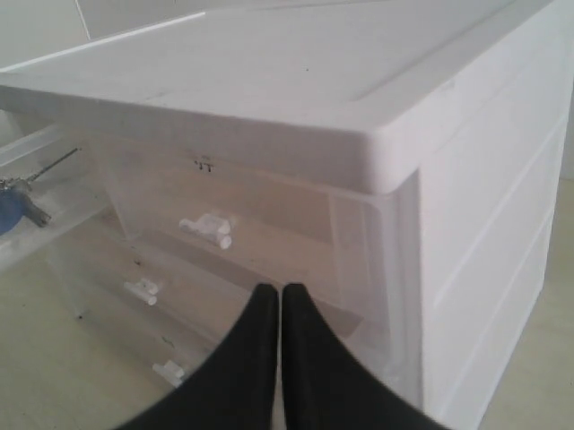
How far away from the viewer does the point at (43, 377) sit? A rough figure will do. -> ~14 inches
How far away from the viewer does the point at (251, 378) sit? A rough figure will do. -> ~3 inches
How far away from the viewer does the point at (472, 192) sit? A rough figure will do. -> ~7 inches
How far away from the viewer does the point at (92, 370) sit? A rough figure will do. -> ~14 inches
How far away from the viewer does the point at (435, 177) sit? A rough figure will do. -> ~6 inches
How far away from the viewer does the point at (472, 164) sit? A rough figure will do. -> ~7 inches
